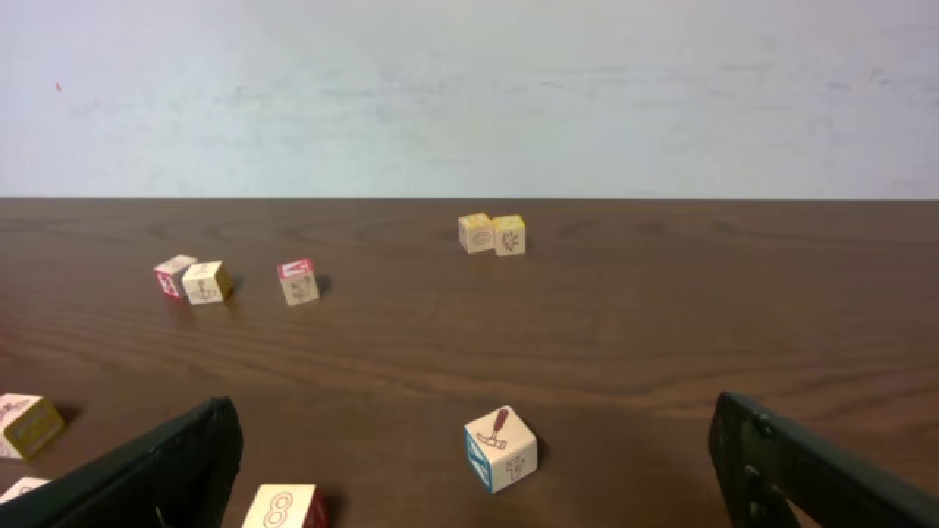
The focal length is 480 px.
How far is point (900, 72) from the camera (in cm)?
45.3
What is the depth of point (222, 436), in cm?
9.0
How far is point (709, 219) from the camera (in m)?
0.523
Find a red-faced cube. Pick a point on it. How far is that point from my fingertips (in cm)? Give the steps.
Where the fingertips would meet: pixel (464, 436), depth: about 9.5 cm
Red-faced cube: pixel (170, 270), depth: about 44.1 cm
Forward = object depth - fingertip depth = 44.1 - 9.5 = 34.6 cm
Right of the fingertips: about -27.4 cm
Down from the fingertips: about -2.7 cm
Straight-line distance = sqrt(forward^2 + right^2 + down^2) = sqrt(34.6^2 + (-27.4)^2 + (-2.7)^2) = 44.2 cm
